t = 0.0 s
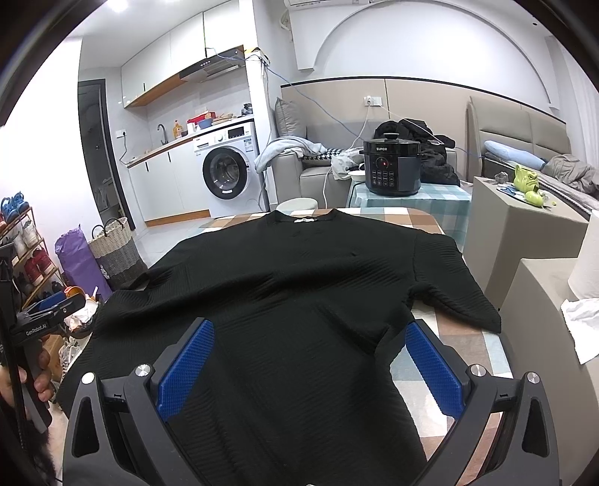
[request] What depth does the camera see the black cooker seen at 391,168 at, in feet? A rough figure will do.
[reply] 3
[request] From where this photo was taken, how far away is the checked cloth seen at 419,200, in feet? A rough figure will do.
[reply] 3
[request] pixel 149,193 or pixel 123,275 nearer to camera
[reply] pixel 123,275
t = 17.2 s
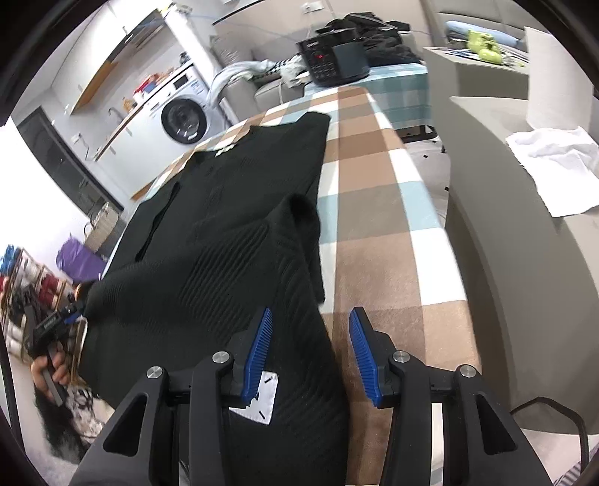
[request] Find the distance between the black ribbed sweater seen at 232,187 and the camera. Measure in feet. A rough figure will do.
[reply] 1
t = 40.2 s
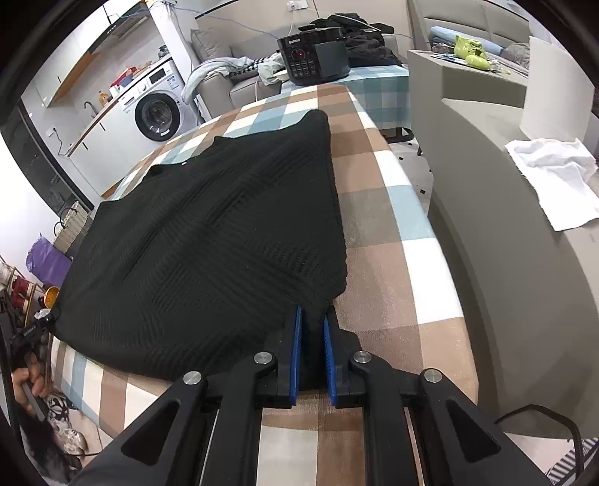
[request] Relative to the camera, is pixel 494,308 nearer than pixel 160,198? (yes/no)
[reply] Yes.
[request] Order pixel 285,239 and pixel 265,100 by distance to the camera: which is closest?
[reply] pixel 285,239
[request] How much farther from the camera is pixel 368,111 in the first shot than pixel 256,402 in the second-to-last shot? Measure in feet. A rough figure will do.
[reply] 6
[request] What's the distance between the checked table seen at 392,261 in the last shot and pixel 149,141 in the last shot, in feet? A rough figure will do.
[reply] 8
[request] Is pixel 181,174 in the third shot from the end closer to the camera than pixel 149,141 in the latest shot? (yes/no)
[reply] No.
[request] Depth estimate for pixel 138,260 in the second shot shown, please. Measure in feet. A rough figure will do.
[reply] 1
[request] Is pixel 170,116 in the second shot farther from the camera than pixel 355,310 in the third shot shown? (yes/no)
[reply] Yes.
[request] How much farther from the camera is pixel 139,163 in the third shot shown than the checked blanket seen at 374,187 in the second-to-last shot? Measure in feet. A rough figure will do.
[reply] 1
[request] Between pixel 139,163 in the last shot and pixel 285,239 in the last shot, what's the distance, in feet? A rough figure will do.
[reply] 2
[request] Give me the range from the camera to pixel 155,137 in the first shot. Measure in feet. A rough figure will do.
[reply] 7
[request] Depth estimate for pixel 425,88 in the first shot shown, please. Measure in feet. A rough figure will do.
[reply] 6
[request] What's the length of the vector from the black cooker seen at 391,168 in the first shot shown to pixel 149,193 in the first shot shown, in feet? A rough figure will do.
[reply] 8
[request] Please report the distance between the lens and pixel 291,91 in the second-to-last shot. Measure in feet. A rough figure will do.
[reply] 4
